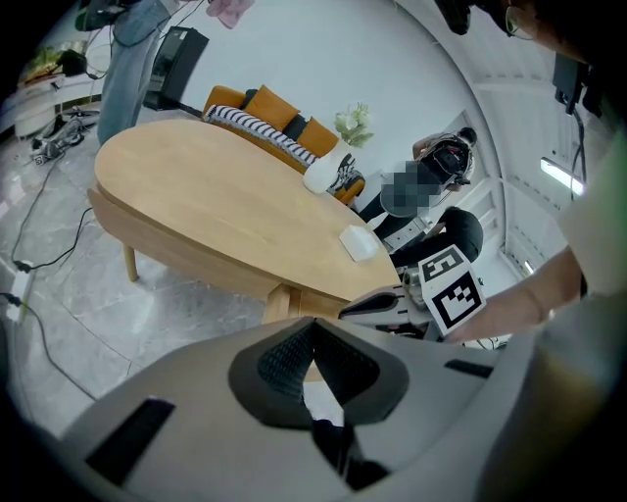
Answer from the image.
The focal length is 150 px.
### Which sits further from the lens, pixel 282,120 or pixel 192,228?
Pixel 282,120.

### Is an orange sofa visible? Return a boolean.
True

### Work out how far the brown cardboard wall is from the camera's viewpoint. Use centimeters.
I can't find the brown cardboard wall in this picture.

